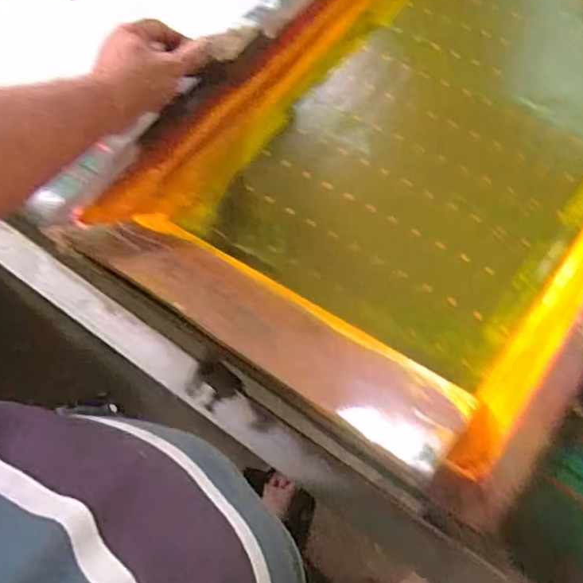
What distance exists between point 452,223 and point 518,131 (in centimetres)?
14.9

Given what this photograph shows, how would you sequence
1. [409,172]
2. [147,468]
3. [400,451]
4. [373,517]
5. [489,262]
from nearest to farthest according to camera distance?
1. [147,468]
2. [400,451]
3. [373,517]
4. [489,262]
5. [409,172]

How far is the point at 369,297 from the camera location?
54.9 cm

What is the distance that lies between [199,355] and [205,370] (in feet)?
0.044

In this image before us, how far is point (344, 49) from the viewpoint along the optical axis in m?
0.719

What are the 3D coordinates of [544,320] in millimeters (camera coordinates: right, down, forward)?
(240, 28, 482)

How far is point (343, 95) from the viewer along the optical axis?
683 mm

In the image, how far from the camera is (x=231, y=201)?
2.091 ft

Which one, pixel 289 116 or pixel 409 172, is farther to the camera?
pixel 289 116

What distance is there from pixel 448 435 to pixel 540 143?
36.4cm

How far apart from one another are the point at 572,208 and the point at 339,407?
1.063 feet

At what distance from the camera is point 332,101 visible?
68.2 centimetres

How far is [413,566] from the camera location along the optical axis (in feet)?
1.483

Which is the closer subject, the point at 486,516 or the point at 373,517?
the point at 486,516

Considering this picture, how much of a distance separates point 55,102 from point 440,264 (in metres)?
0.359

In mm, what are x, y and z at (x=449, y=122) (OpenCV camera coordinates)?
(185, -194, 612)

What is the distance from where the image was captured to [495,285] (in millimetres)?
511

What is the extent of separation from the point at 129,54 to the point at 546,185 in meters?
0.459

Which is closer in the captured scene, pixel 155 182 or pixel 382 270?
pixel 382 270

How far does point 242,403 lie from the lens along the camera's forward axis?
0.536 metres

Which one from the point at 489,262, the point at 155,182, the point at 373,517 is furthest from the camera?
the point at 155,182

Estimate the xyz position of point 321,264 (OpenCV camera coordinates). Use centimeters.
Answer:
(3.7, -2.8, 58.0)

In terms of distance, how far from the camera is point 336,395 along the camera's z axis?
0.434 m
